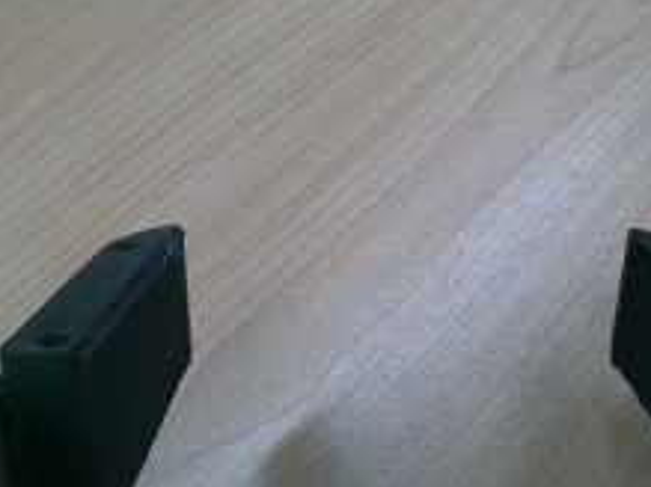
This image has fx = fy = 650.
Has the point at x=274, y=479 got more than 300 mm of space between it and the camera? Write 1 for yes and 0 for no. 0
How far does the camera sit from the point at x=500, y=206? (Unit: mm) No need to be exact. 138
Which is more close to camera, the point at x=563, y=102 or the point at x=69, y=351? point at x=69, y=351
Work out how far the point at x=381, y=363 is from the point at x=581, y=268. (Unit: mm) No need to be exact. 43
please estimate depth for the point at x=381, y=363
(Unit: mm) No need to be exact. 123
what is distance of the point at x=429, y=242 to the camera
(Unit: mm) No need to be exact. 137
